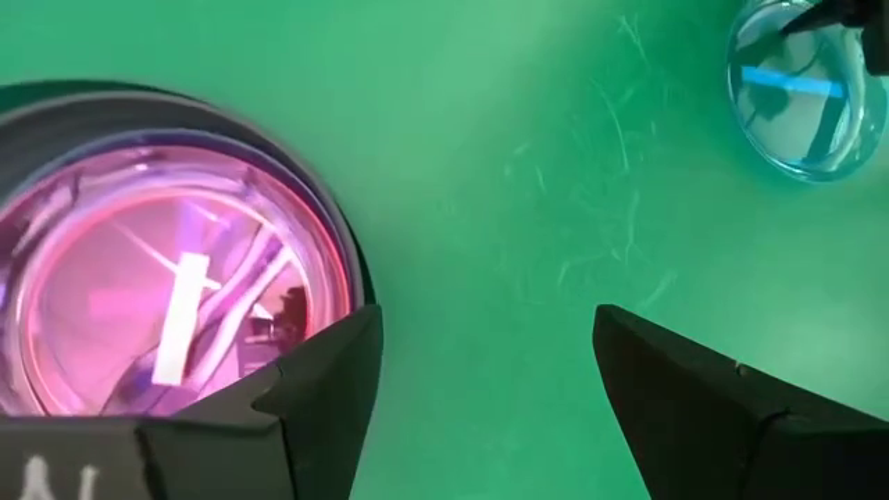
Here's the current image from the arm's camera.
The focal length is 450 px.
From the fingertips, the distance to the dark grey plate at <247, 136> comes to one hundred seventy-two millimetres.
